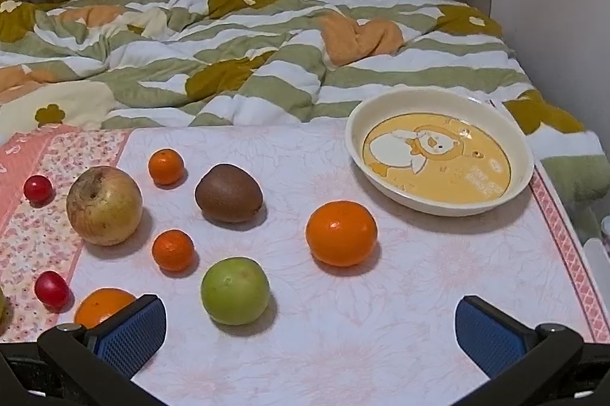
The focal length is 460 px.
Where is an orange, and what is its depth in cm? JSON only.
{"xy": [341, 233], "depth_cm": 36.3}
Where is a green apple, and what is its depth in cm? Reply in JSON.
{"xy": [235, 291], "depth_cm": 31.8}
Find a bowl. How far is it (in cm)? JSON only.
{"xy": [356, 149], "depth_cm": 45.5}
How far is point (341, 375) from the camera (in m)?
0.31
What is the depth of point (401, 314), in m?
0.35
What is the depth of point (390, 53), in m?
1.03
